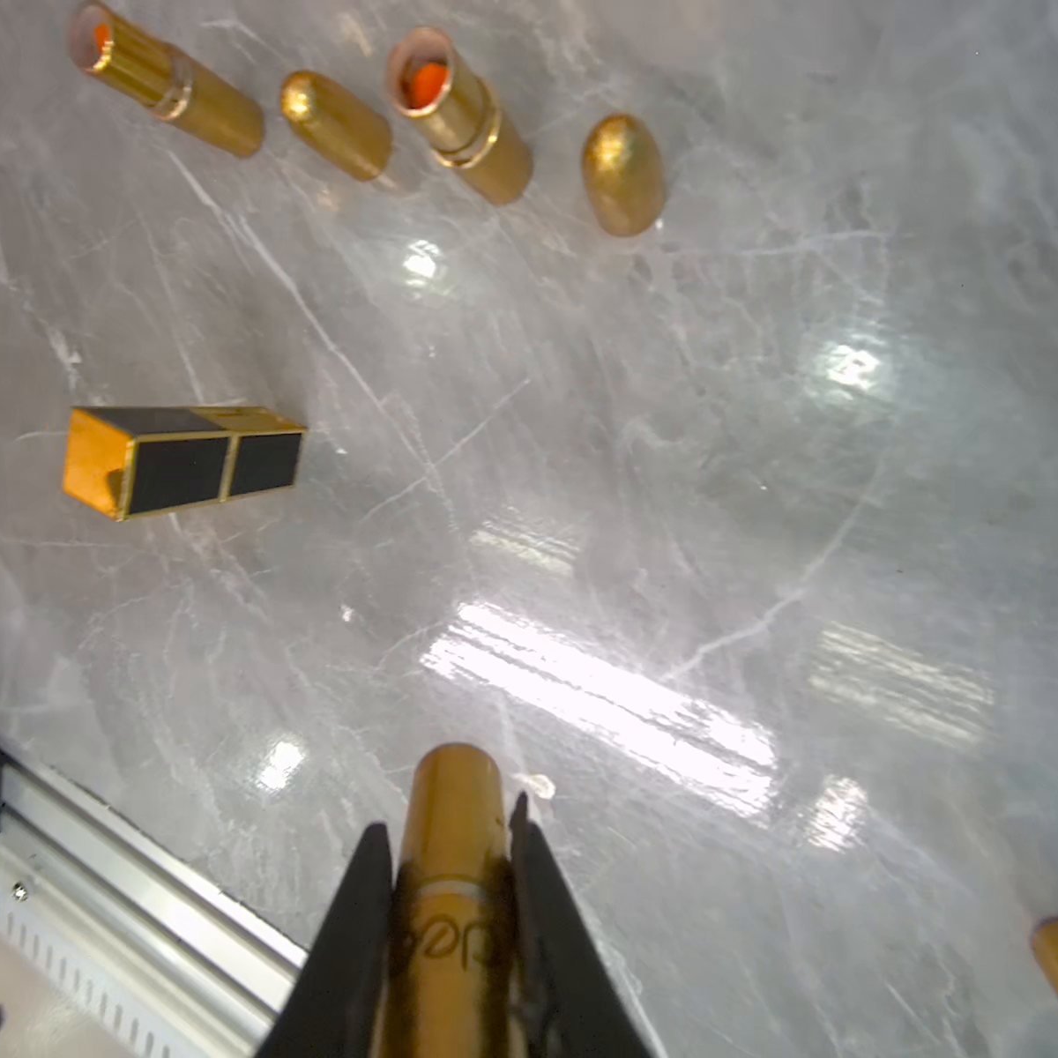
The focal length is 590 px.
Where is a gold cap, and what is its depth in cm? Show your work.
Position in the image: (345, 130)
Endpoints: (283, 84), (386, 161)
Size in pixels = sqrt((386 - 283)**2 + (161 - 84)**2) = 129 px
True size ~ 3.7 cm
Depth = focal length * true size / size in pixels = 590 * 3.7 / 129 = 16.9 cm
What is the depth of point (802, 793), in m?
0.172
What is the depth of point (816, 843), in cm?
17.3
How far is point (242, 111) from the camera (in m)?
0.197
